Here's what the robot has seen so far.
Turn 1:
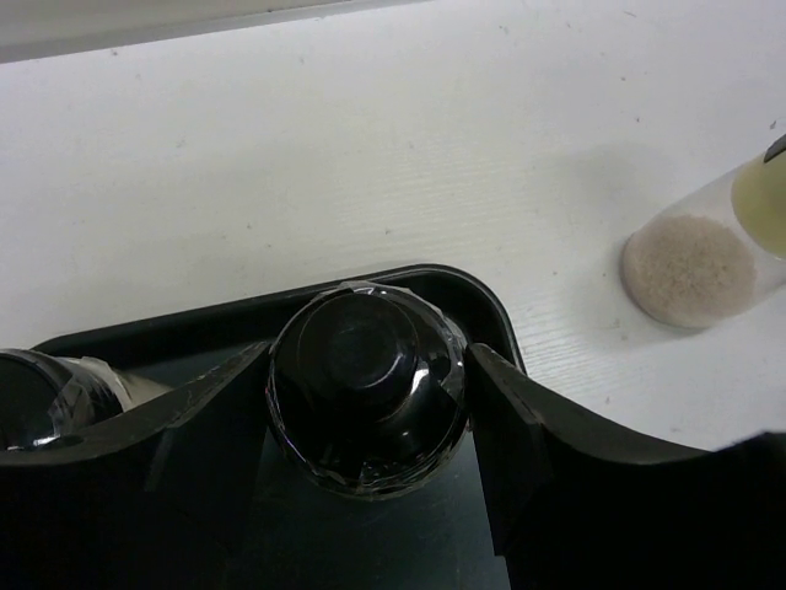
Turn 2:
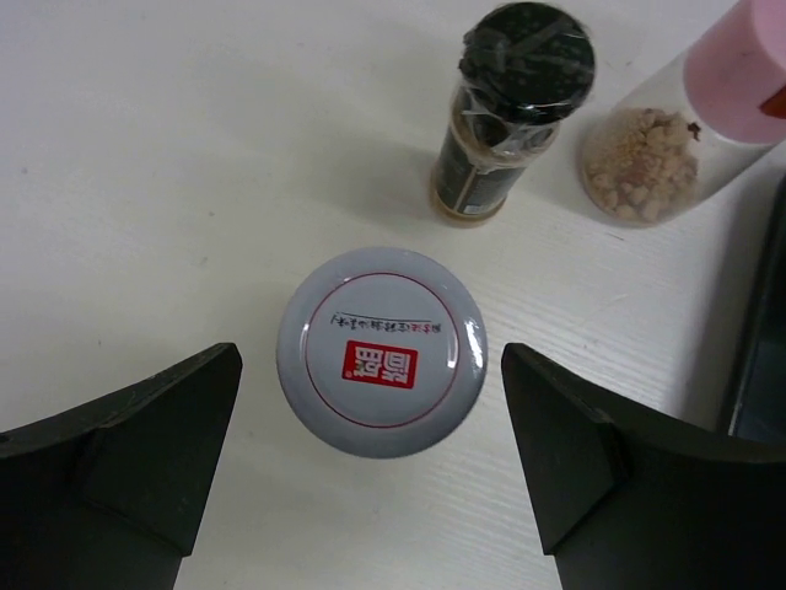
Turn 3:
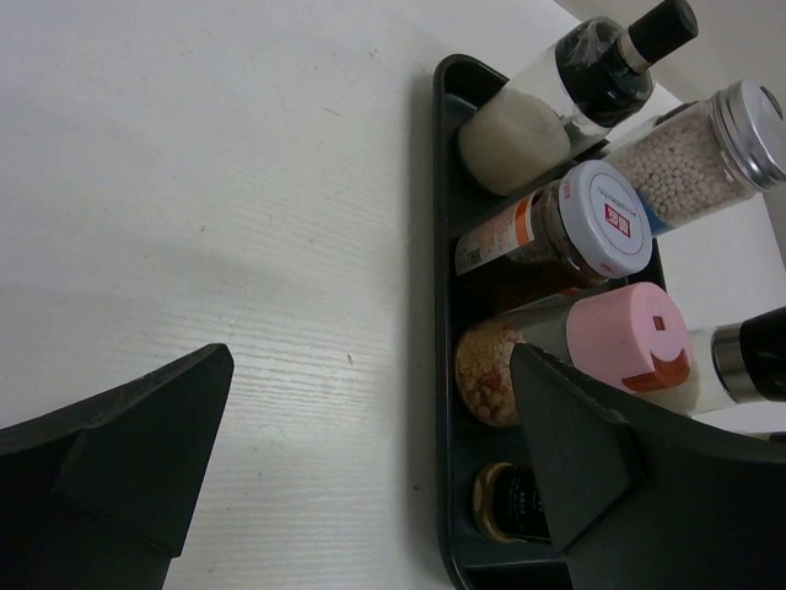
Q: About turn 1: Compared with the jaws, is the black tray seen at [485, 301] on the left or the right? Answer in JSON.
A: {"result": "right"}
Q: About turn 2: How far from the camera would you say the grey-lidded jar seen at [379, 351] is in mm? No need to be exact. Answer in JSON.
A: {"result_mm": 137}
